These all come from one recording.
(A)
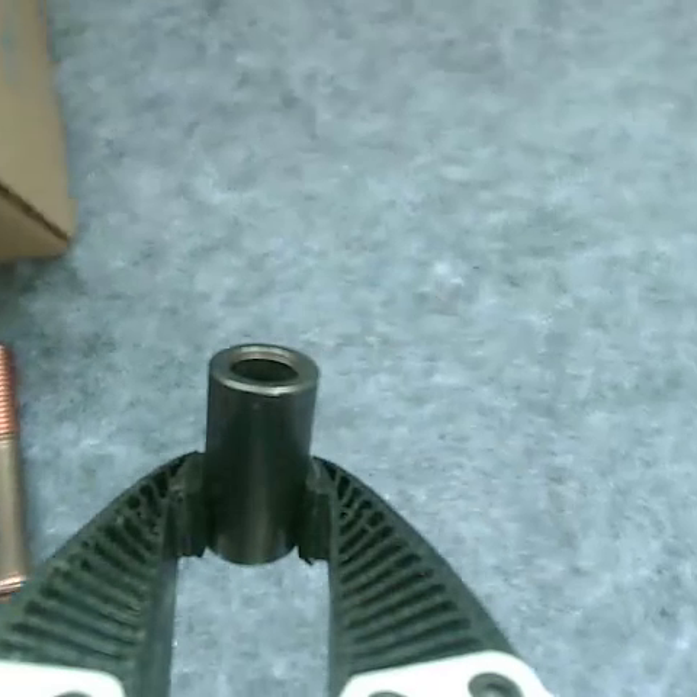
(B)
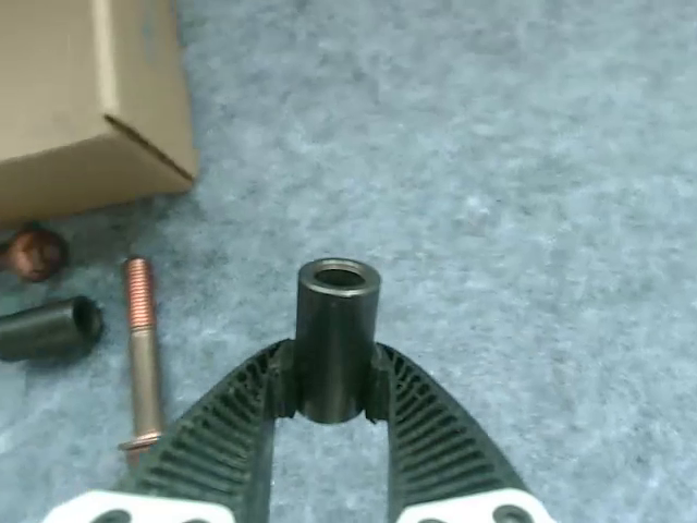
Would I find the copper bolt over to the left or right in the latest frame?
Left
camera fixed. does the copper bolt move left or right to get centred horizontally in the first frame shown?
Right
